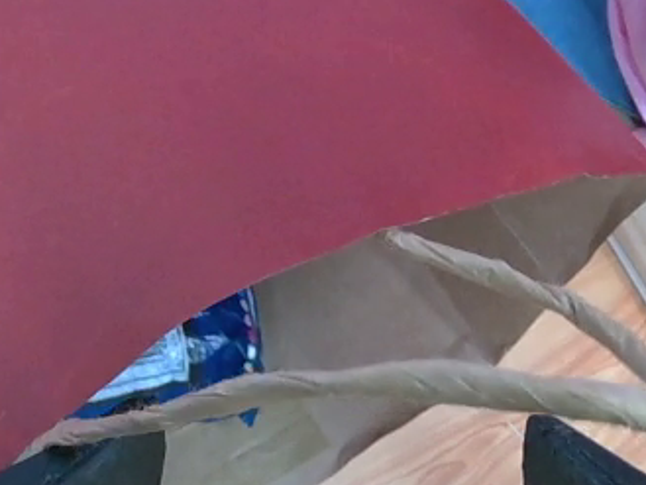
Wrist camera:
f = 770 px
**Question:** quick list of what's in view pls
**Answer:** red paper bag, twisted handles, shiny blue packet, wood-look surface, dark gripper tips, blue and pink items in the corner

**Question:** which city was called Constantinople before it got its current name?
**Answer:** Istanbul, in Turkey, was formerly called Constantinople.

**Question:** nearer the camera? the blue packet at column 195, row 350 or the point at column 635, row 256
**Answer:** the blue packet at column 195, row 350

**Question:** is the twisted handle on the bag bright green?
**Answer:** No, the twisted handle is a tan, beige colour.

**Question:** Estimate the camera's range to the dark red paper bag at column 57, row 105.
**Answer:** 21.4 centimeters

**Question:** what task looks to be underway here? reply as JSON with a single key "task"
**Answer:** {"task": "handling a paper bag, possibly to put something in or take something out"}

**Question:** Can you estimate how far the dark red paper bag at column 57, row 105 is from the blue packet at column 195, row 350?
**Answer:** 10.9 centimeters

